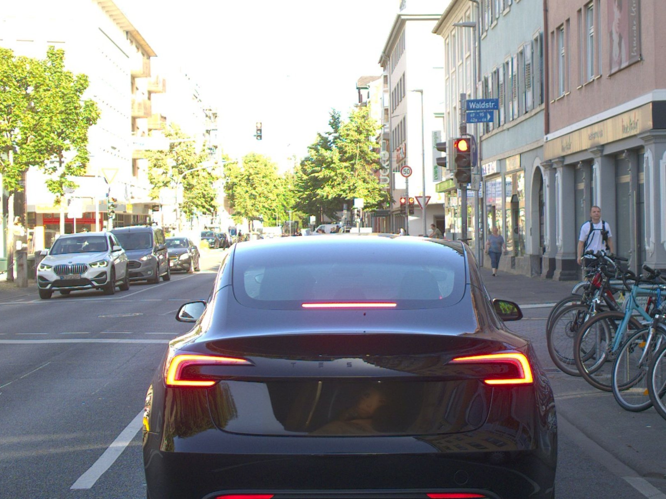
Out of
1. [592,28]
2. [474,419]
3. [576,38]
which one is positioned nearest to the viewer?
[474,419]

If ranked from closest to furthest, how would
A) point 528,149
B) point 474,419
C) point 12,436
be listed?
point 474,419 → point 12,436 → point 528,149

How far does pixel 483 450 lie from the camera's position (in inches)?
224

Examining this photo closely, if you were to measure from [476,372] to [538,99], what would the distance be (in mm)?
38137

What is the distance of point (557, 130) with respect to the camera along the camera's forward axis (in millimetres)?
40360

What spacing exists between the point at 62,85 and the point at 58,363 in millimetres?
29800

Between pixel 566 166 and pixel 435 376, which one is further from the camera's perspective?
pixel 566 166

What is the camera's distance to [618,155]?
106 feet

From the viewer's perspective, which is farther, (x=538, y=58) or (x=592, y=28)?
(x=538, y=58)

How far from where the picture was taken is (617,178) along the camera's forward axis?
32225mm

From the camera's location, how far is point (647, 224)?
98.3ft

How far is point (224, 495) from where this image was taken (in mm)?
5740

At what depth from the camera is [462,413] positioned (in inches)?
221

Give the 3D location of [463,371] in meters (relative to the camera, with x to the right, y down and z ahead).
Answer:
(0.52, 0.49, 5.69)

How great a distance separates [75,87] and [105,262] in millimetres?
20084

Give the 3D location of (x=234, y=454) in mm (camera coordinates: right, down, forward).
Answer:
(-390, 810, 5674)

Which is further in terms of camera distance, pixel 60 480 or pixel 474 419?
pixel 60 480

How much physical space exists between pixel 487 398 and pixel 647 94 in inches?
958

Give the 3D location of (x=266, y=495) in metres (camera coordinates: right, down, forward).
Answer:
(-0.26, 0.97, 5.67)

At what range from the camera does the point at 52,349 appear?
1784cm

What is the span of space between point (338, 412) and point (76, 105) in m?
47.8

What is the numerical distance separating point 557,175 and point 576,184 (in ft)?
8.69

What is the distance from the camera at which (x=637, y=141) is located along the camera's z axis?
98.3ft
